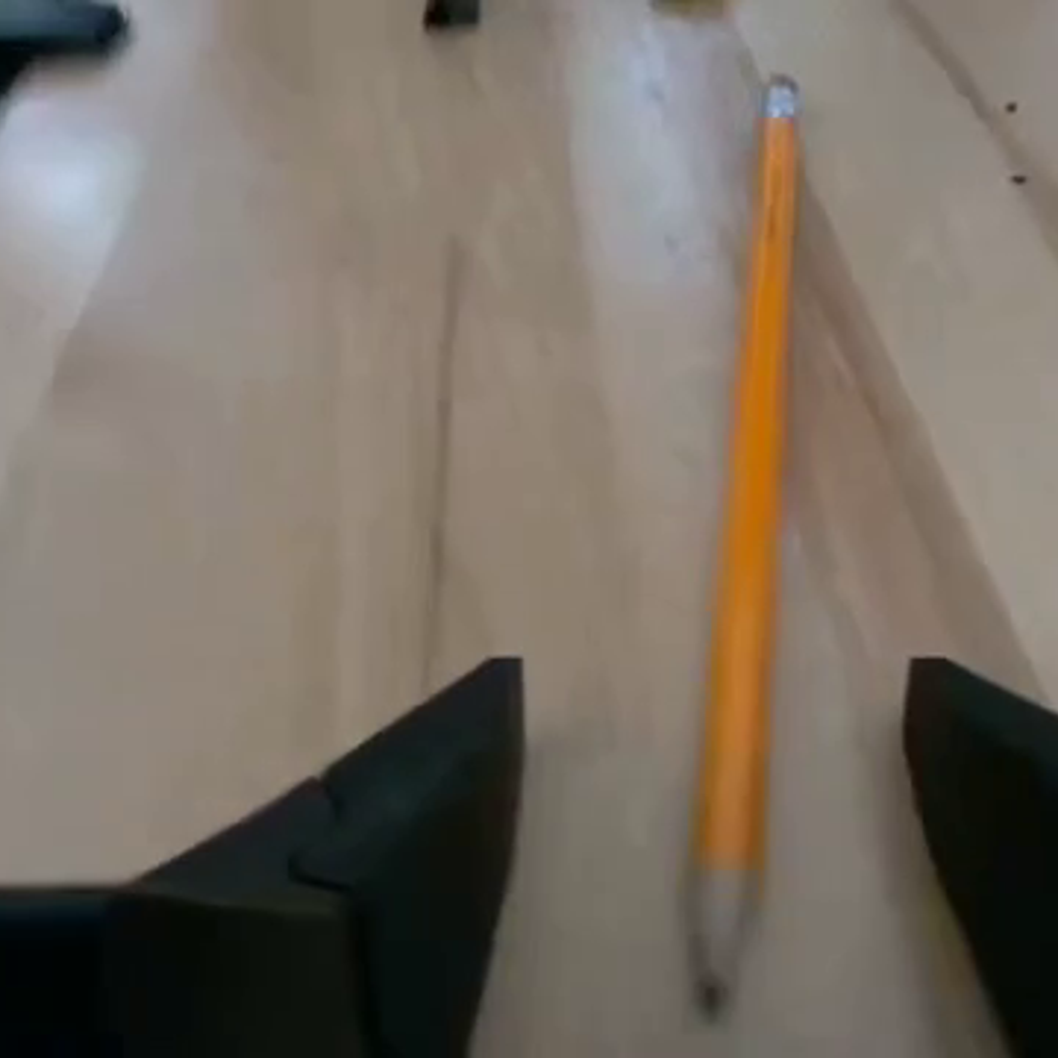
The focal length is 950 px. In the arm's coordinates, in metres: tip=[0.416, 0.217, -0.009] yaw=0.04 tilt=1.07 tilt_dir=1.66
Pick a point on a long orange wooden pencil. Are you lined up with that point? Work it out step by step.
Long orange wooden pencil: pixel (730, 812)
Going straight down, the gripper lands at: (713, 695)
Error right in the picture ≈ 0.001 m
Error up in the picture ≈ -0.016 m
Picture right, in the arm's axes = (cos(yaw), sin(yaw)) = (cos(0.04), sin(0.04)) = (0.999, 0.040)
Picture up, in the arm's axes = (-sin(yaw), cos(yaw)) = (-0.040, 0.999)
Move = error right × picture right + error up × picture up = 0.001 × (0.999, 0.040) + (-0.016) × (-0.040, 0.999) = (0.002, -0.016) m
New position = tip + move = (0.416, 0.217) + (0.002, -0.016) = (0.418, 0.201) m
Length of the move = √(0.002² + (-0.016)²) = 0.016 m
Lined up (within 0.02 m)? 0.016 < 0.02, so yes
